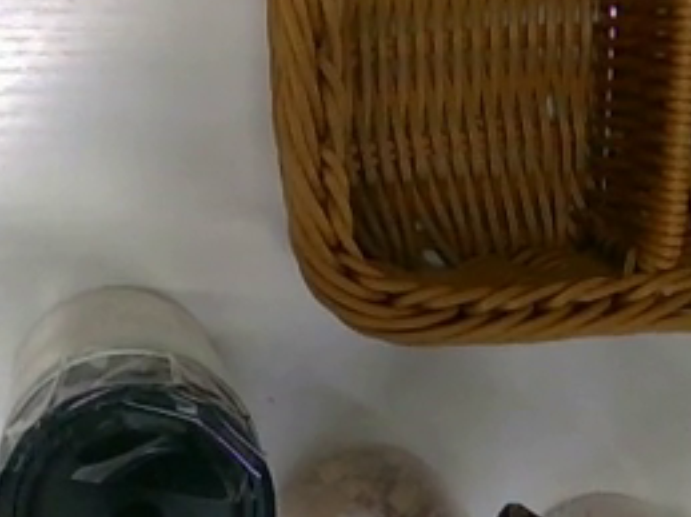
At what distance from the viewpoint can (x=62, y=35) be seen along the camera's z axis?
30.2 cm

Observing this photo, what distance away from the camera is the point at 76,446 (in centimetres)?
21.0

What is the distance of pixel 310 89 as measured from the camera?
10.26 inches

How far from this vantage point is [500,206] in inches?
13.27

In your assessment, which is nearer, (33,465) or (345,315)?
(33,465)

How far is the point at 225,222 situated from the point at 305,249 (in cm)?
6.1

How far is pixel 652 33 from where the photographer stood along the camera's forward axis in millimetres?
300

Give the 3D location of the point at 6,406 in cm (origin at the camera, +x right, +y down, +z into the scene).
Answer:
(-10.5, 4.5, 31.2)

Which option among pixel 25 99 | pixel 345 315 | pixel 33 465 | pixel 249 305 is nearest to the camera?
pixel 33 465

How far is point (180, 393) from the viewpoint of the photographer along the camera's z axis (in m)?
0.21

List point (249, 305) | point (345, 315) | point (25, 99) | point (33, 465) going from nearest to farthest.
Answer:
point (33, 465), point (345, 315), point (25, 99), point (249, 305)

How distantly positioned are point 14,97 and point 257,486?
0.15 metres

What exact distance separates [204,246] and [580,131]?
0.395ft

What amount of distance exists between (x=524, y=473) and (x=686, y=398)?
62 mm

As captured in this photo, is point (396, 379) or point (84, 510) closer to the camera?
point (84, 510)

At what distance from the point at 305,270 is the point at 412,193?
70 millimetres

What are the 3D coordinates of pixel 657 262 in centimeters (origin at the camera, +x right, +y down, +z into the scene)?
(8.3, 0.2, 29.3)

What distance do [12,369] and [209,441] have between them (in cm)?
12.1

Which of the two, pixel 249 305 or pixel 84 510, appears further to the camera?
pixel 249 305

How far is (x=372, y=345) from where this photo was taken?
1.112ft

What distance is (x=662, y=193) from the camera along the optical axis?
11.42 inches

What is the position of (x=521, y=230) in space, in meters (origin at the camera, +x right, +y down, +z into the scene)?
(0.054, -0.008, 0.339)

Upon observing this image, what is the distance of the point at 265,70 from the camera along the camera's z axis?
0.32 m
